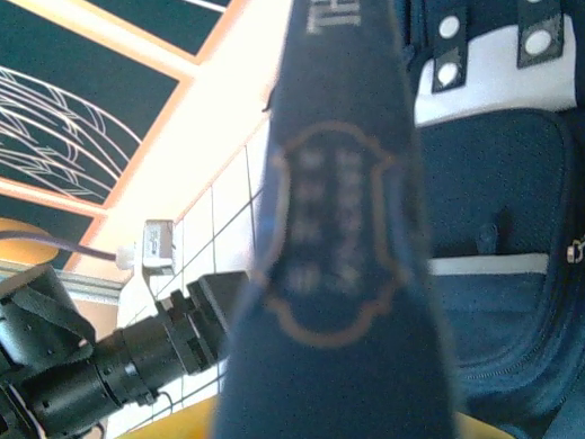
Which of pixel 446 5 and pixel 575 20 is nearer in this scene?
pixel 575 20

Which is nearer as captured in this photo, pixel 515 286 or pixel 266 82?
pixel 515 286

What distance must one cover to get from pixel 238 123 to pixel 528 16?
435 mm

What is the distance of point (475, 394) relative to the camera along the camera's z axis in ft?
0.77

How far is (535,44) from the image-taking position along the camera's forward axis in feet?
0.85

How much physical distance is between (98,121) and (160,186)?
0.15m

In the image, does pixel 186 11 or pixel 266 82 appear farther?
pixel 266 82

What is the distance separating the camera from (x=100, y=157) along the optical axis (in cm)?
67.8

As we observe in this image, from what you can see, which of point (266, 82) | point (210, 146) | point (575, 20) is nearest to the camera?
point (575, 20)

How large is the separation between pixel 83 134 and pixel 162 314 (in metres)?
0.42

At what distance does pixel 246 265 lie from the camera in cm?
54.3

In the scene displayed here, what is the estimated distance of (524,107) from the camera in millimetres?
246

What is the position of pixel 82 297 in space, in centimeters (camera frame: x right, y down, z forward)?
(-44.7, 16.8, 94.6)

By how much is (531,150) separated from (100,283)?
93.3 cm

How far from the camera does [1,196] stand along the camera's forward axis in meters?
0.73

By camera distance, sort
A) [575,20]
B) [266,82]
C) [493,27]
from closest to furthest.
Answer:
[575,20]
[493,27]
[266,82]

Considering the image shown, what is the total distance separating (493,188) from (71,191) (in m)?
0.68

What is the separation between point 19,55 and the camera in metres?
0.53

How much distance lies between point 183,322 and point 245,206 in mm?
283

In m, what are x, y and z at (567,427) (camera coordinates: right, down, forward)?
(0.131, 0.099, 0.206)

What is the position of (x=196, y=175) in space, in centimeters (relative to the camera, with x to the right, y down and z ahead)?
(-15.4, -7.1, 72.2)

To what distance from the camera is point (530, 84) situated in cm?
25.8

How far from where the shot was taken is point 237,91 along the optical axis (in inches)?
23.59
